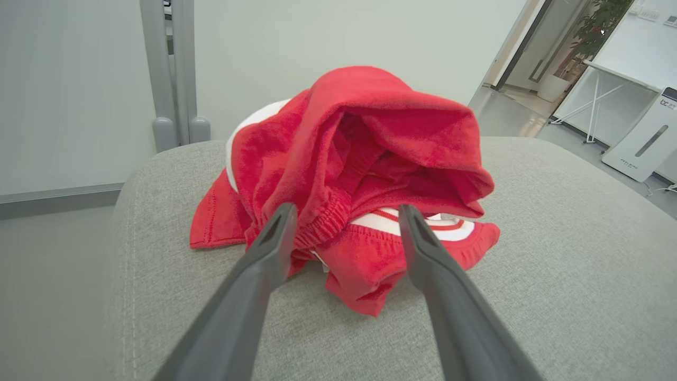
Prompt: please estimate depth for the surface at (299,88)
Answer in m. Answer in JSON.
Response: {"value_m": 0.593}

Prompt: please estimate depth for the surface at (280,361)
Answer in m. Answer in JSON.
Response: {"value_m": 0.146}

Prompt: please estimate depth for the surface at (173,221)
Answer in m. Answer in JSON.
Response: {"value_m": 0.210}

